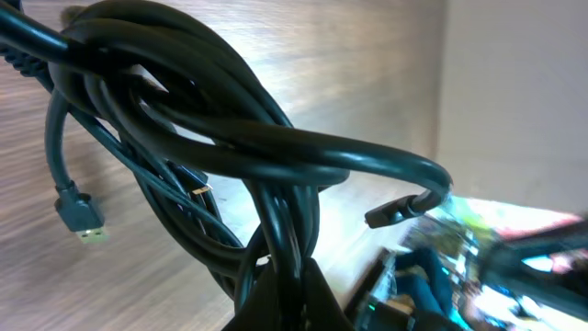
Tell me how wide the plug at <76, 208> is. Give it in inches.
0.7 in
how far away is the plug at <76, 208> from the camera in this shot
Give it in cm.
15.0 cm
